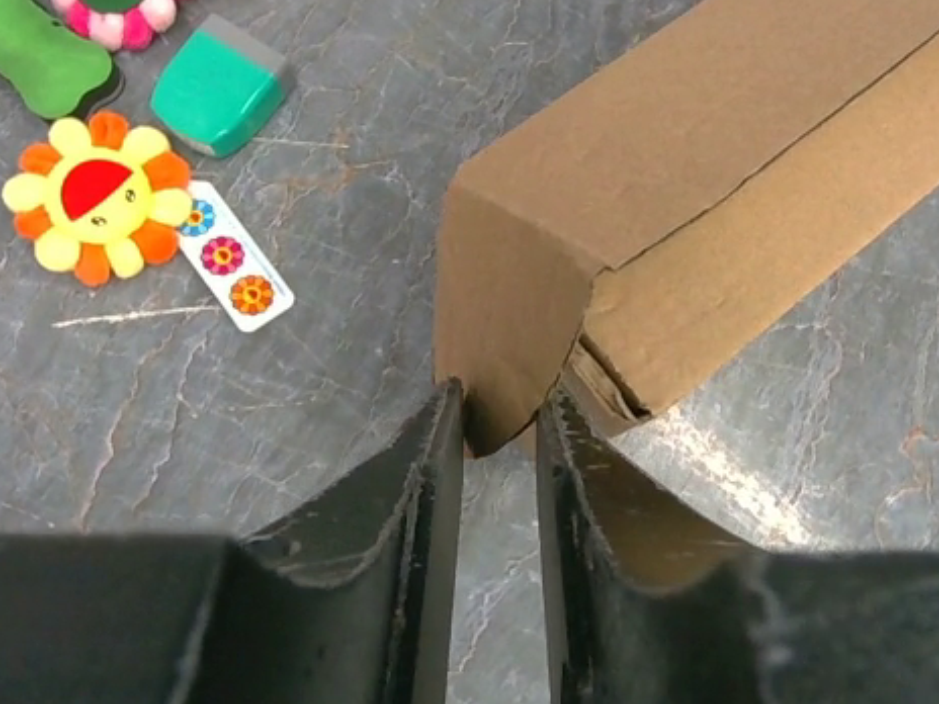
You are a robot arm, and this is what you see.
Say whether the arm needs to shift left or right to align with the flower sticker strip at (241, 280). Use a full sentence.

With the gripper as reference, the flower sticker strip at (241, 280) sits to the left.

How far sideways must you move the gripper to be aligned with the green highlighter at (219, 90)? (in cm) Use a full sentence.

The TCP must translate sideways to align with the green highlighter at (219, 90), by 11.9 centimeters to the left.

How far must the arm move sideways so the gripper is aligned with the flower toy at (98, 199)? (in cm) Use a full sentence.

The left/right gap between the gripper fingers and the flower toy at (98, 199) measures 16.2 centimeters to the left.

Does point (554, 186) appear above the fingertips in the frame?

Yes.

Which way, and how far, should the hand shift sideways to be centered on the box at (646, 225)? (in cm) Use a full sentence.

Measured left/right from the fingertips, the box at (646, 225) sits 2.4 centimeters to the right.

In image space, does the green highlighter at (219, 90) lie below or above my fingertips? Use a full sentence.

In the picture, the green highlighter at (219, 90) is above the fingertips.

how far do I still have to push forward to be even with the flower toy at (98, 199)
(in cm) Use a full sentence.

In the pointing direction, the distance still to close between the jaws and the flower toy at (98, 199) is 15.1 centimeters.

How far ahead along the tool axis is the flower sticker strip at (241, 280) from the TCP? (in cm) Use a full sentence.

Along the tool axis, the flower sticker strip at (241, 280) sits beyond the tool tip by 13.5 centimeters.

